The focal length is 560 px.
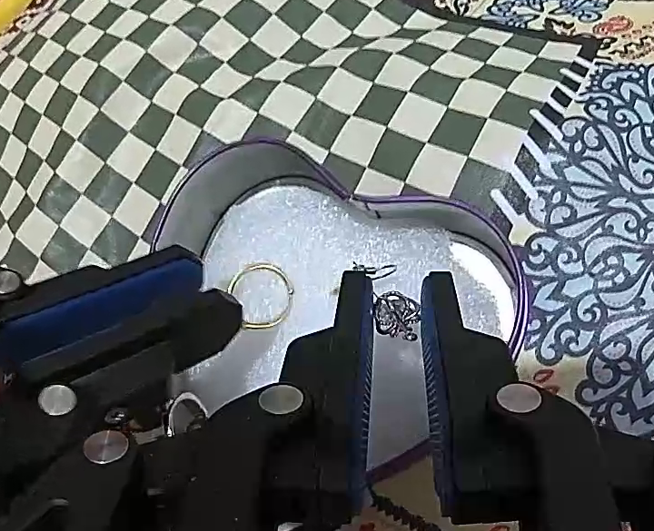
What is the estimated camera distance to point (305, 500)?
2.92 inches

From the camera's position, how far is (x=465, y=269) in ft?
0.473

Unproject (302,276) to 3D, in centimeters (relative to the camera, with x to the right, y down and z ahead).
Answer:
(-0.7, 0.3, 15.4)

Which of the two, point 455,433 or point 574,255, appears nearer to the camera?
point 455,433

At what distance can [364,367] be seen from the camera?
9.5cm

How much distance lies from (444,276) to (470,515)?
2.18 inches

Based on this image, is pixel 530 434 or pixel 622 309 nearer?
pixel 530 434

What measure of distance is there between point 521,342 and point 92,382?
10.8cm

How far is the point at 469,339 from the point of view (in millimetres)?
98

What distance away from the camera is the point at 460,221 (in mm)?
148

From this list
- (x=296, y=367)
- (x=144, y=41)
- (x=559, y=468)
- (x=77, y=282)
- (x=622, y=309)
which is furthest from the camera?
(x=144, y=41)

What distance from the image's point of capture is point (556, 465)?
0.222ft

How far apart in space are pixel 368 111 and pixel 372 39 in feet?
0.136

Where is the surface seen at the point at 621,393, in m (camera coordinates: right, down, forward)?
(0.078, 0.038, 0.136)

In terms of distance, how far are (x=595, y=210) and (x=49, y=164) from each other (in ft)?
0.642

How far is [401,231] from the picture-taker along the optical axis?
15.2 cm

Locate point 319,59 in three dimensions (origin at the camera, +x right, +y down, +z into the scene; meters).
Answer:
(-0.004, -0.077, 0.202)

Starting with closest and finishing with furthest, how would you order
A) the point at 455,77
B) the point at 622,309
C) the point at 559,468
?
1. the point at 559,468
2. the point at 622,309
3. the point at 455,77

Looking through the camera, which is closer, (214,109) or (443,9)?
(214,109)

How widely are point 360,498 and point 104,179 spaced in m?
0.162

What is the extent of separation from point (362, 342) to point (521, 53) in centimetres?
14.3

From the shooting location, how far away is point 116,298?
0.119 metres

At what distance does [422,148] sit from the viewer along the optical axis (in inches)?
6.78
